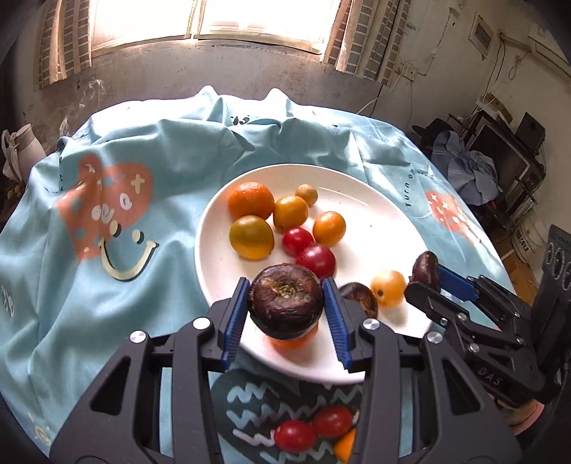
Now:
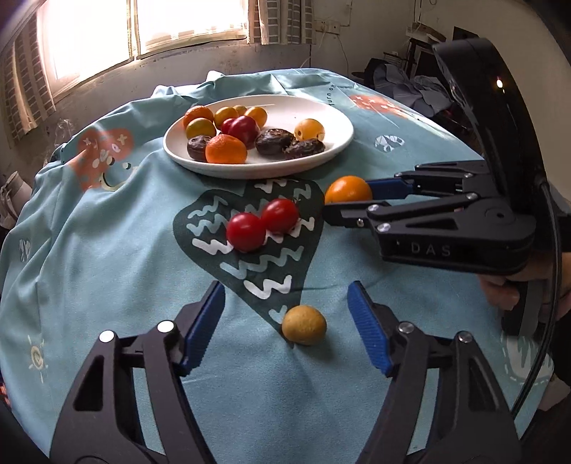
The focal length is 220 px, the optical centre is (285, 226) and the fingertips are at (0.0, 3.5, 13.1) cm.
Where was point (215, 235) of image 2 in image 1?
[259, 428]
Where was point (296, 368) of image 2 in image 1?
out of view
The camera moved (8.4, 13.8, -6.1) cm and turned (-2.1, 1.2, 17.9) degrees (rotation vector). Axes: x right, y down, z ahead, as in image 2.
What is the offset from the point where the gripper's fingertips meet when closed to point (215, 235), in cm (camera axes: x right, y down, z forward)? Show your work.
Match in image 1: (259, 428)
Lens distortion: too large to triangulate
Depth by eye ~ 17.7 cm
Right of the camera ~ -5.9 cm
Down from the camera ~ 0.7 cm
Offset = (right, down, depth) - fingertips = (-5.9, 0.7, 17.7) - (0.0, 3.5, 13.1) = (-5.9, -2.8, 4.6) cm
Between the fingers? no
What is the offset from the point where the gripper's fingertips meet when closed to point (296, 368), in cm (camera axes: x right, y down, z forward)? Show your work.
Match in image 1: out of view, so can't triangulate
Depth by eye ~ 11.6 cm
Right of the camera ~ 0.7 cm
Down from the camera ~ 8.8 cm
Offset = (right, down, depth) - fingertips = (0.7, 8.8, 11.6) - (0.0, 3.5, 13.1) = (0.7, 5.3, -1.5) cm
Between the fingers? no
